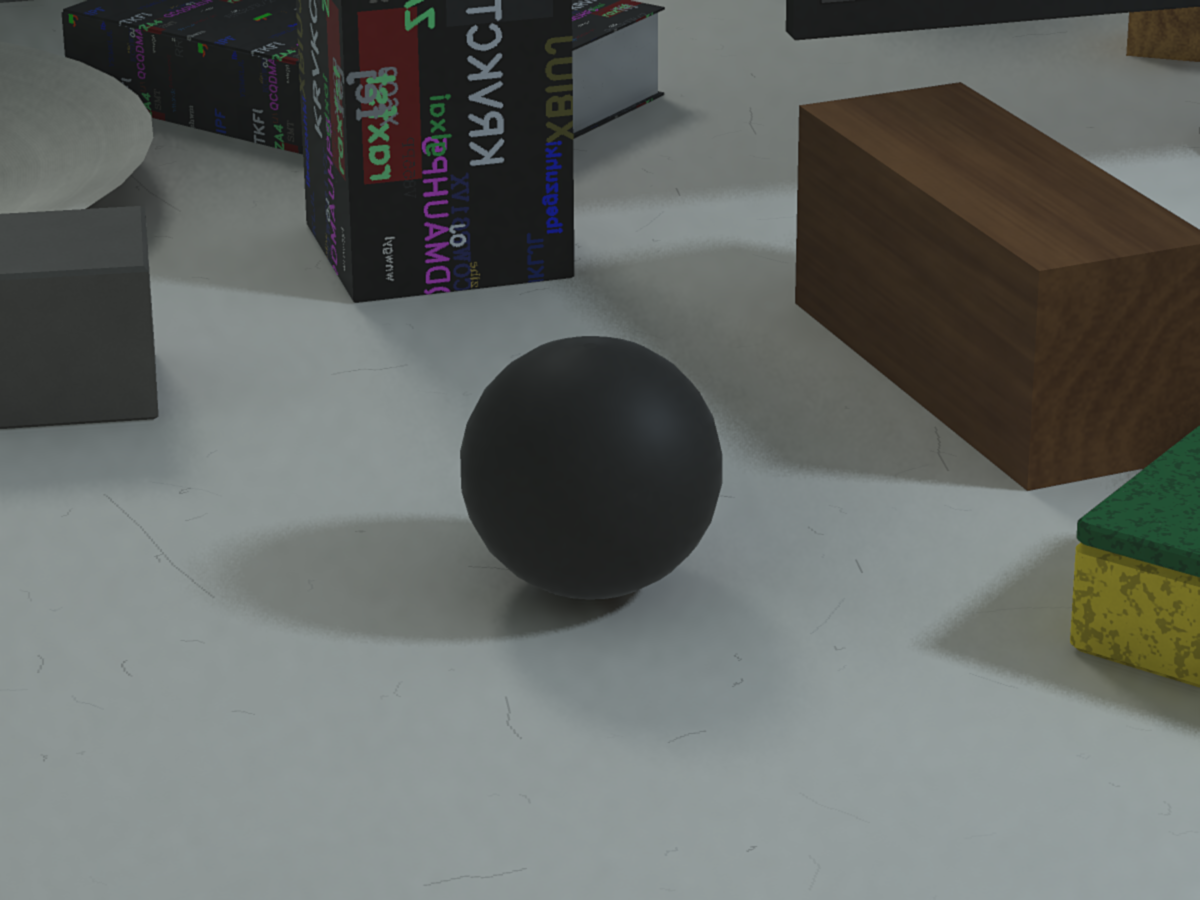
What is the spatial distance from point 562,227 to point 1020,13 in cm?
16.0

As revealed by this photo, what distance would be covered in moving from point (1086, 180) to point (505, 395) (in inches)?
8.21

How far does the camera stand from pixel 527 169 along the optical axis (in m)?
1.015

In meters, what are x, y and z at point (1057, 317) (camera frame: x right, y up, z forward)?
(0.122, 0.035, 0.873)

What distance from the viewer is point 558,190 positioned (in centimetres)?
102.1

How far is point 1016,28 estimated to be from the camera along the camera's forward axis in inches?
49.88

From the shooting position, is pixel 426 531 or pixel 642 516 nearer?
pixel 642 516

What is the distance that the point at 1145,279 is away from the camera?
34.62 inches

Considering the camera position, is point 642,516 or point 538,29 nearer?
point 642,516

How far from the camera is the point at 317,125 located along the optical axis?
1037mm

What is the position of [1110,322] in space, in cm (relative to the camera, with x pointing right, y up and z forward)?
(13.7, 3.4, 88.1)

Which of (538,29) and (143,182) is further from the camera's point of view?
(143,182)

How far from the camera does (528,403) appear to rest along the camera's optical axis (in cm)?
80.4

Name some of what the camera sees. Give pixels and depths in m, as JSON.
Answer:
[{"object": "block", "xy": [1000, 281], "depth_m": 0.886}]

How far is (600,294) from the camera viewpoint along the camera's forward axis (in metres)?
1.023

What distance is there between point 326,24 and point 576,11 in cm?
19.4

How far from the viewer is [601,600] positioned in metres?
0.835

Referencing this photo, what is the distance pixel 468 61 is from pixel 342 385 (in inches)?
4.37
